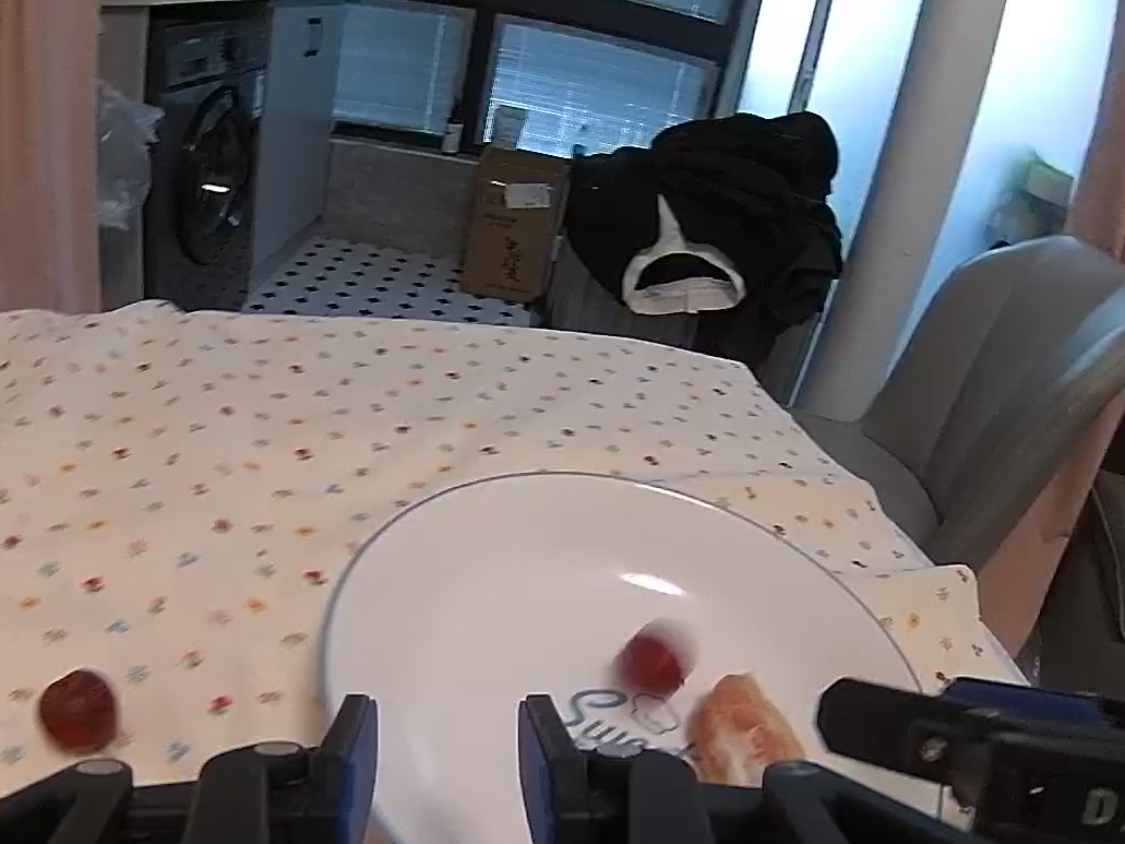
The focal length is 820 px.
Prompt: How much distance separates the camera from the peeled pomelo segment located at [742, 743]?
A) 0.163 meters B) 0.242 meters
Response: B

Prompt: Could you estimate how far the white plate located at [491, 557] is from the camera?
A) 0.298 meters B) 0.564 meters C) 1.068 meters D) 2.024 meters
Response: A

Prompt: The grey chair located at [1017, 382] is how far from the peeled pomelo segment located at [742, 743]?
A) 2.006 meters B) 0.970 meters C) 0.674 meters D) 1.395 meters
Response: B

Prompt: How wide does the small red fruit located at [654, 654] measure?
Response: 0.025 meters

